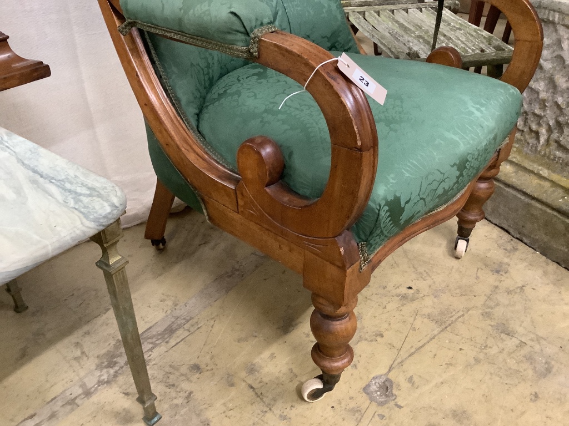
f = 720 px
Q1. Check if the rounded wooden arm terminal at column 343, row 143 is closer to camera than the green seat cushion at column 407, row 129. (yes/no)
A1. yes

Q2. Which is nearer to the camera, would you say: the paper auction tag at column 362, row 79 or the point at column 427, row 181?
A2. the paper auction tag at column 362, row 79

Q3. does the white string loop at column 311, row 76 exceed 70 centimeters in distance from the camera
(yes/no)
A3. yes

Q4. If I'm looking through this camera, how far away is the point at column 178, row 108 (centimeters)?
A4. ~173.5 centimeters

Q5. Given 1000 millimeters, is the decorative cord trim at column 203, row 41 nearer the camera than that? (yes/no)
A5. no

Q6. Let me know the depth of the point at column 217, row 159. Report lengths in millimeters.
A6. ~1699 millimeters

